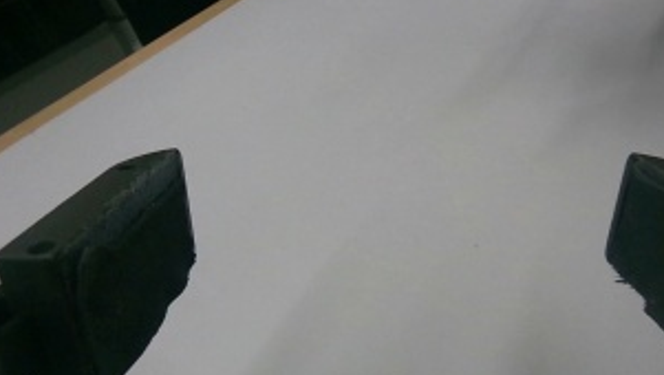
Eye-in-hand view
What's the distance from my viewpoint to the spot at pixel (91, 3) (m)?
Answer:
Roughly 1.771 metres from the viewpoint.
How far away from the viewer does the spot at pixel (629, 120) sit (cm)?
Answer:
23.5 centimetres.
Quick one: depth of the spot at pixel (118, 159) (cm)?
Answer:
Close to 34.4 centimetres.
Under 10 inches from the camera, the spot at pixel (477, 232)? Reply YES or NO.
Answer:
YES
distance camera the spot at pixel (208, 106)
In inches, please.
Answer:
It's about 14.7 inches away.
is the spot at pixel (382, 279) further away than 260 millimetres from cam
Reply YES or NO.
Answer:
NO
